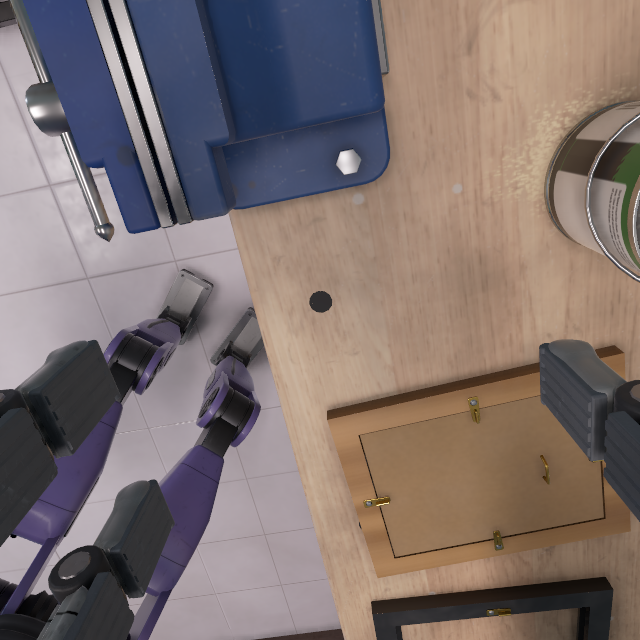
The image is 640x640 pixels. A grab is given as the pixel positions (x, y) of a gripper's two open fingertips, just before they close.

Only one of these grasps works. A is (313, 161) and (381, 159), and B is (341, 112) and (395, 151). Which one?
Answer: A

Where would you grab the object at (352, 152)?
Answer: [[324, 176], [372, 145]]

